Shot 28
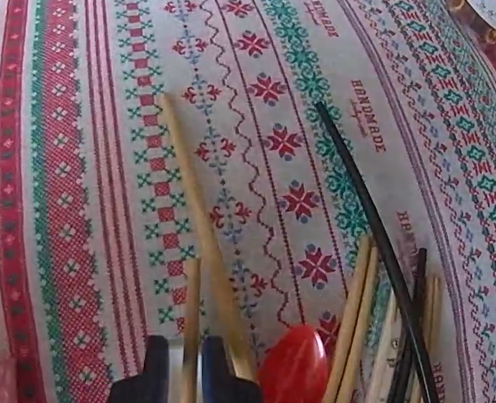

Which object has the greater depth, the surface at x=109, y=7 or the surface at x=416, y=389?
the surface at x=109, y=7

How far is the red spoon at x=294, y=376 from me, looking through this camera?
13.3 cm

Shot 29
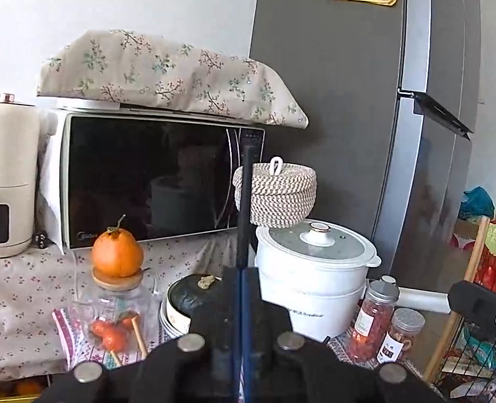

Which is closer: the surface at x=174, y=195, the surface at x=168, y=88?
the surface at x=168, y=88

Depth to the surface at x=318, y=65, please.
84.0 cm

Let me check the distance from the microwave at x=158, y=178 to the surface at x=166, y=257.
20.0 cm

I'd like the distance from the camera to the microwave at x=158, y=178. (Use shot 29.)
61.8 cm

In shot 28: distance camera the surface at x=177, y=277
14.4 cm

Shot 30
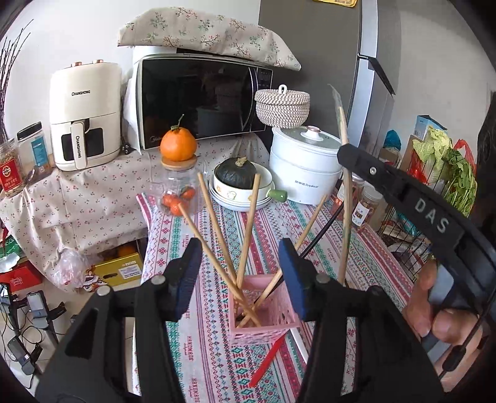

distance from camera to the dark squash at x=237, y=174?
43.9 cm

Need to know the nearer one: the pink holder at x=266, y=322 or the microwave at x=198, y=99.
the pink holder

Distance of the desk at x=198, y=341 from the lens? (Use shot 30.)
21.3 cm

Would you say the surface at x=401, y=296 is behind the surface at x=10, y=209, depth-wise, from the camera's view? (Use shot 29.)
yes

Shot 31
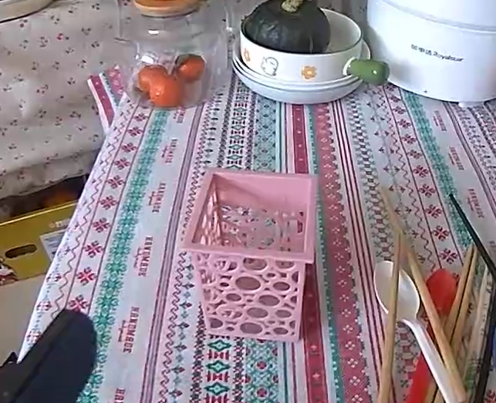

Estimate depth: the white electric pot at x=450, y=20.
47.5 cm

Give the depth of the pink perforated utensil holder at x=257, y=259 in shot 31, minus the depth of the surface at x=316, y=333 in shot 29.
-27.8 cm

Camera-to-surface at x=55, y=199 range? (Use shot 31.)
75.7 cm

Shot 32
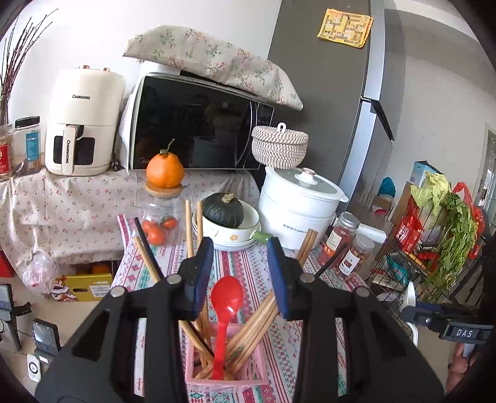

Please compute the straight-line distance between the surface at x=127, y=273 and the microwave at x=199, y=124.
40.7 cm

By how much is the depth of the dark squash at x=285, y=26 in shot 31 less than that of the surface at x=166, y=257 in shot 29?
20.9 cm

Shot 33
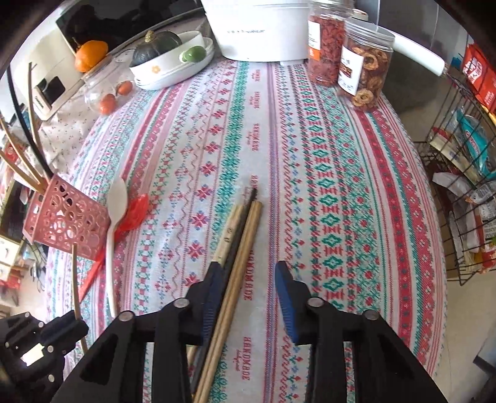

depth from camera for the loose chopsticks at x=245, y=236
15.5 cm

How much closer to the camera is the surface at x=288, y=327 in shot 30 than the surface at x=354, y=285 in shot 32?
22.5 cm

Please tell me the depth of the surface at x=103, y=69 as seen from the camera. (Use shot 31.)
67.4 cm

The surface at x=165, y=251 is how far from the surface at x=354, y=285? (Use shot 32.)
47.0 cm

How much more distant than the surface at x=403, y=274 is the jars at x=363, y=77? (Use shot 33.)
2.2 cm

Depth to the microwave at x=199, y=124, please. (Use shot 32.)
49.1 cm

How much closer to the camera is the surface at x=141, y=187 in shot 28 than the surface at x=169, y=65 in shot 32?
17.8 cm

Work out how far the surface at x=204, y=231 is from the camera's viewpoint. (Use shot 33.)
16.7 cm

